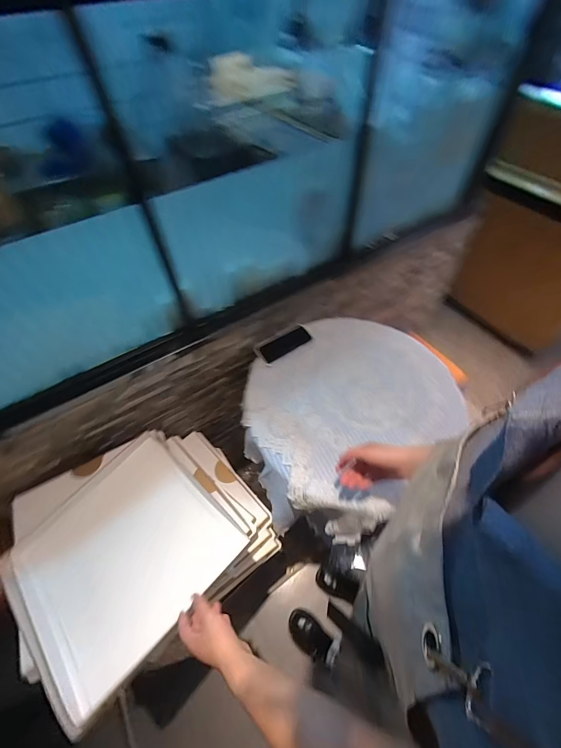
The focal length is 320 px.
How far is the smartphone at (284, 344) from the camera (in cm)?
91.9
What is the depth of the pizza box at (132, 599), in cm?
66.3
